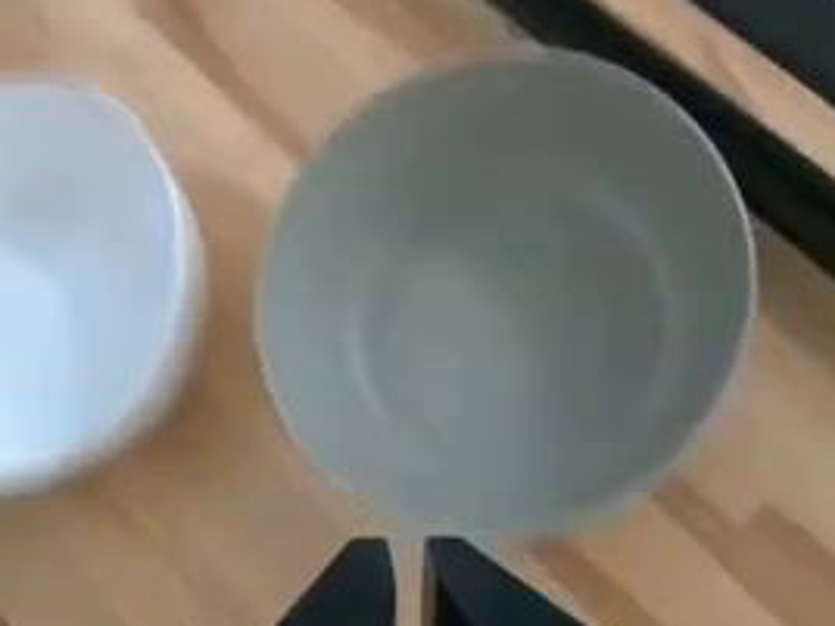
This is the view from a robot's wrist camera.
Using the grey bowl @ (509,278) as the anchor, say whether the white bowl @ (20,250) is right or left of it in the image.
left
Is the grey bowl @ (509,278) narrower than 0.21 m or not? Reply YES or NO.
YES
